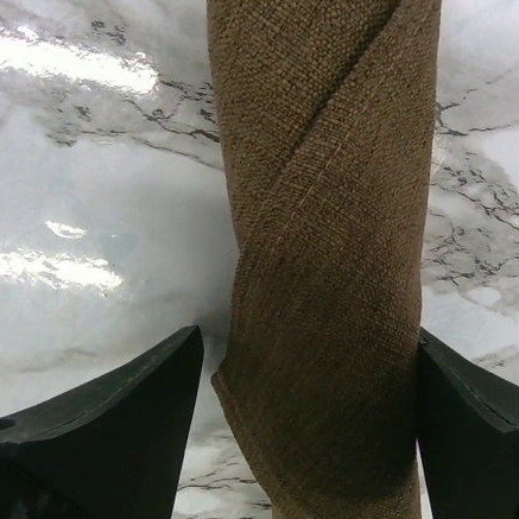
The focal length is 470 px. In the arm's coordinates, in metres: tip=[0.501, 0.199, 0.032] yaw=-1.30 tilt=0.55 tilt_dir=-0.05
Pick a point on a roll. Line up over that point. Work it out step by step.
Roll: at (307, 464)
Spot straight below the gripper: (301, 337)
Gap right in the picture: about -0.004 m
Gap up in the picture: about -0.020 m
Picture right, in the arm's axes = (cos(yaw), sin(yaw)) = (cos(-1.30), sin(-1.30)) = (0.267, -0.964)
Picture up, in the arm's axes = (-sin(yaw), cos(yaw)) = (0.964, 0.267)
Move = gap right * picture right + gap up * picture up = -0.004 * (0.267, -0.964) + (-0.020) * (0.964, 0.267) = (-0.020, -0.001) m
New position = tip + move = (0.501, 0.199) + (-0.020, -0.001) = (0.481, 0.198) m
Length of the move = sqrt((-0.020)^2 + (-0.001)^2) = 0.02002 m
Lined up to begin with (within 0.02 m)? 0.02002 >= 0.02, so no
